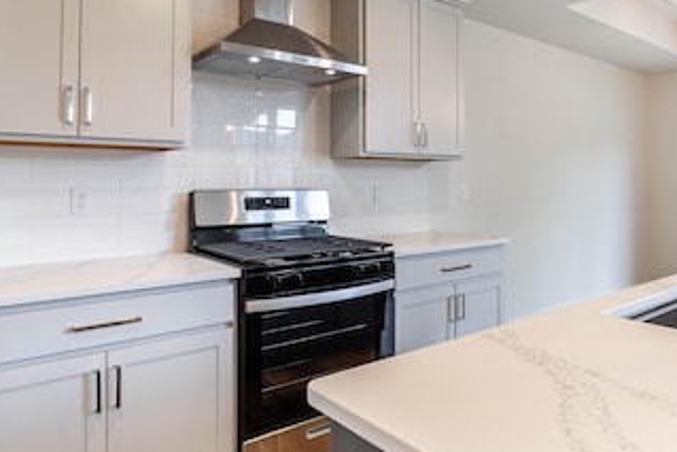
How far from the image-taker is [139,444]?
6.54 ft

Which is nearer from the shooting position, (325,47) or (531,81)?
(325,47)

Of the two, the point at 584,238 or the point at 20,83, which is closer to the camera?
the point at 20,83

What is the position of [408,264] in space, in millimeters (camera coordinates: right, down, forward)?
(363, 171, 2614)

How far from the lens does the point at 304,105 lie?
9.38 ft

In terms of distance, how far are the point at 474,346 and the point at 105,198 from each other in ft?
5.94

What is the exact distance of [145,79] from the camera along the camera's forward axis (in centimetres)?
214

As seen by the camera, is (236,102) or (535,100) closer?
(236,102)

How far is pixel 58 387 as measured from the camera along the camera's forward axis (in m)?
1.84

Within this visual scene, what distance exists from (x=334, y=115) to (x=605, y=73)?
123 inches

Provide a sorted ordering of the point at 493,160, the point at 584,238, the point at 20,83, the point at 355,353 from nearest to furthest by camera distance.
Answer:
the point at 20,83 < the point at 355,353 < the point at 493,160 < the point at 584,238

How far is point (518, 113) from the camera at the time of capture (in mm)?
3896

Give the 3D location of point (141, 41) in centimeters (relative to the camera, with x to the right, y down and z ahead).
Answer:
(-76, -74, 211)

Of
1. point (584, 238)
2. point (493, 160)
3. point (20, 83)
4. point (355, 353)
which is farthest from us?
point (584, 238)

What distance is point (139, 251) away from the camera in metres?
2.46

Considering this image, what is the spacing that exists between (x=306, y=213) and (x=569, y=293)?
2723 millimetres

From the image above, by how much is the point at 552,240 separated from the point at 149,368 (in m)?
3.32

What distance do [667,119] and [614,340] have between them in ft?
15.8

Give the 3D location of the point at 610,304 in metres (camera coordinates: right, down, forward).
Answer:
(0.76, 0.21, 1.42)

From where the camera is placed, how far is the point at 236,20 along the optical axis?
2.59 m

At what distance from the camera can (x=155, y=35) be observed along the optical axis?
214 centimetres

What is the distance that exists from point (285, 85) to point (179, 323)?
53.1 inches

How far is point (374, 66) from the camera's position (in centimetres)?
271
